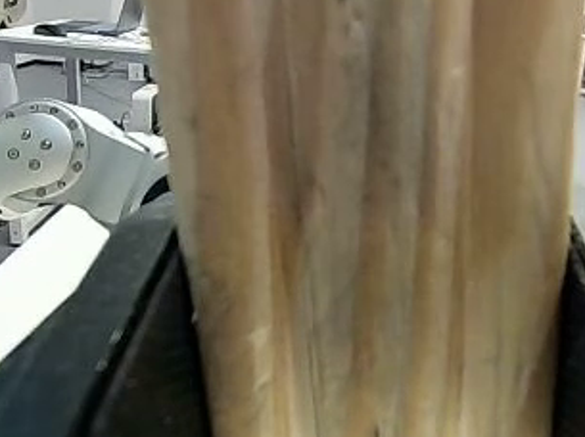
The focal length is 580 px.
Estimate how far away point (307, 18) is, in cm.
6.4
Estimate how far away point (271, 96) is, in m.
0.065
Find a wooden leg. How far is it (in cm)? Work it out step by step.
Position in the image: (371, 52)
Endpoints: (179, 227), (566, 227)
Size in pixels = 566 − 179 = 387 px
Actual size ≈ 4.5 cm
Distance = focal length × actual size / size in pixels = 580 × 4.5 / 387 = 6.7 cm
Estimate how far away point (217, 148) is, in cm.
6.6
